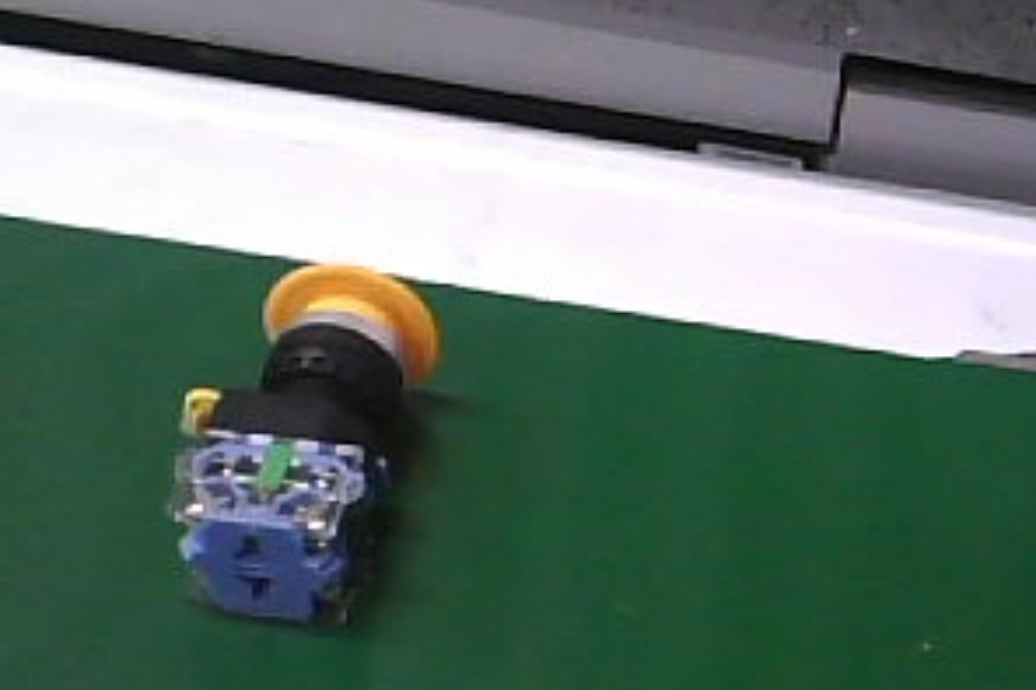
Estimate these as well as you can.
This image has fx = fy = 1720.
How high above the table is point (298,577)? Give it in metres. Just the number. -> 0.087
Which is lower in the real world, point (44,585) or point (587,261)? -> point (587,261)
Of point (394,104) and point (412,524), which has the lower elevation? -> point (394,104)
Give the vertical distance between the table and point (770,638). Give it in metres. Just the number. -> 0.069
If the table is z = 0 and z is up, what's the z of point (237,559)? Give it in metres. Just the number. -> 0.089
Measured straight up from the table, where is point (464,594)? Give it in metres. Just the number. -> 0.069
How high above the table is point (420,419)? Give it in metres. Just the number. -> 0.069
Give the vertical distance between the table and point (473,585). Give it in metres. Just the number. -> 0.069
